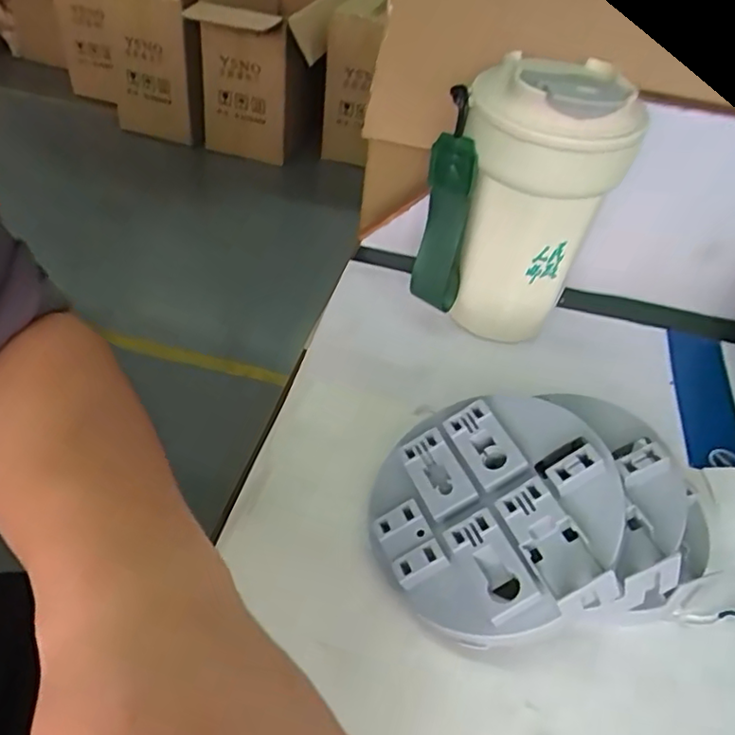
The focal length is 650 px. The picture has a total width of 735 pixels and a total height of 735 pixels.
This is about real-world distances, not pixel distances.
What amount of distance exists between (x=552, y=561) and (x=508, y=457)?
0.146ft

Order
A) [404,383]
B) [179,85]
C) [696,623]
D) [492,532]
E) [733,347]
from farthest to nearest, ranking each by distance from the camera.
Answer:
[179,85], [733,347], [404,383], [696,623], [492,532]

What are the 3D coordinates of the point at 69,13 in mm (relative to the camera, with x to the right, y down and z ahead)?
(-1001, -1189, 2175)

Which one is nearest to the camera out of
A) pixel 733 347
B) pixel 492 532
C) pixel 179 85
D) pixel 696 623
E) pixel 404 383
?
pixel 492 532

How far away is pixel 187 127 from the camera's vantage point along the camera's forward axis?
2.12 metres

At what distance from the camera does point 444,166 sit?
1.128 feet

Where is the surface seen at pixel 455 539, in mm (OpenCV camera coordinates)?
(35, 68, 258)

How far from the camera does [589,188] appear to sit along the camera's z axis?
324 millimetres

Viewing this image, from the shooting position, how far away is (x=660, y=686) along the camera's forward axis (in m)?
0.26

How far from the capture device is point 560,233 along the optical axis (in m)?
0.35

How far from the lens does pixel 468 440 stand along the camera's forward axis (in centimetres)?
28.0

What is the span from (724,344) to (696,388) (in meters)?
0.04

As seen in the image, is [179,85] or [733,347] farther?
[179,85]

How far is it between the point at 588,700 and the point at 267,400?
4.084 ft

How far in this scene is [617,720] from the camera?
0.24 m

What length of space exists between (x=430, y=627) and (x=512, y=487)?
0.212 ft

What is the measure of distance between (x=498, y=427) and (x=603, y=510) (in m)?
0.05

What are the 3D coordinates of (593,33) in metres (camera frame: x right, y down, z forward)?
(0.112, -0.166, 0.322)

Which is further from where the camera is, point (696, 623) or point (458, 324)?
point (458, 324)

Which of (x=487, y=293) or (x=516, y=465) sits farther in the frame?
(x=487, y=293)

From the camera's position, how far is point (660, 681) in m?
0.26

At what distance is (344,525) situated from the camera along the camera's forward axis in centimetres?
30.0

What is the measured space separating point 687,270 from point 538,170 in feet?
0.58
